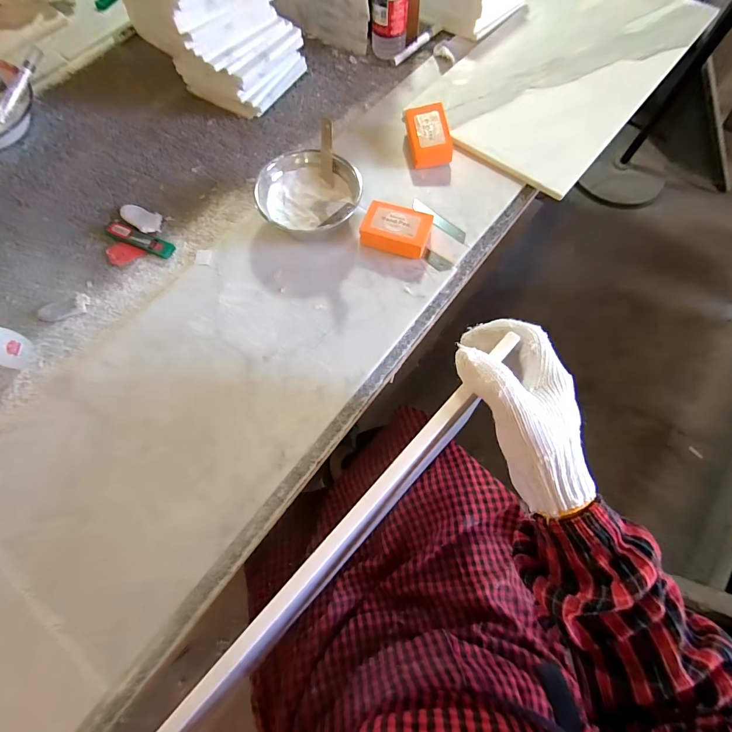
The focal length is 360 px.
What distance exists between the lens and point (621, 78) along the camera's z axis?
2.060ft

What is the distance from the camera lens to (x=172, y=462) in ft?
1.365

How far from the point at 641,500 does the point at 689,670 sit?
1.199 m

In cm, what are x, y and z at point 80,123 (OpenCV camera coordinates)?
(-50.7, -43.0, 63.3)

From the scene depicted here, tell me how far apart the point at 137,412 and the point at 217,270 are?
0.217m

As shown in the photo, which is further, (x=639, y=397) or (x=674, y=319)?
(x=674, y=319)

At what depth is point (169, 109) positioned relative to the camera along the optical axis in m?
0.648

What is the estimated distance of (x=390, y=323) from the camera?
0.482m

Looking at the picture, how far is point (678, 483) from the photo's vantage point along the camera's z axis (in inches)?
45.08

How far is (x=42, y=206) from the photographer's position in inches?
22.10

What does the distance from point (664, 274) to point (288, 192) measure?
1783 millimetres

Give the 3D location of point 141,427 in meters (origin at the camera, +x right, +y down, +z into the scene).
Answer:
(-0.271, 0.075, 0.431)

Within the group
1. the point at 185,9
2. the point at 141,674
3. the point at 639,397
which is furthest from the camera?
the point at 639,397

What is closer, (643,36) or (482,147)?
(482,147)

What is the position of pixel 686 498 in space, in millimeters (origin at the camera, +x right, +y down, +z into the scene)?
(1001, 414, 1117)

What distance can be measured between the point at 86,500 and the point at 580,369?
1.461 meters

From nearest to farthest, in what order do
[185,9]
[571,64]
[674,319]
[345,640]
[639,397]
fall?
[345,640]
[185,9]
[571,64]
[639,397]
[674,319]

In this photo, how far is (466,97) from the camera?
622 millimetres

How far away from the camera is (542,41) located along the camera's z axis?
2.206ft

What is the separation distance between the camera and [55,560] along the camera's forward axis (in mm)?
386

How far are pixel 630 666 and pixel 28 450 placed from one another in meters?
0.622

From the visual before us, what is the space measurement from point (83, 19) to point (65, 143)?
0.351 metres

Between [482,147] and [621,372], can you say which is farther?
[621,372]
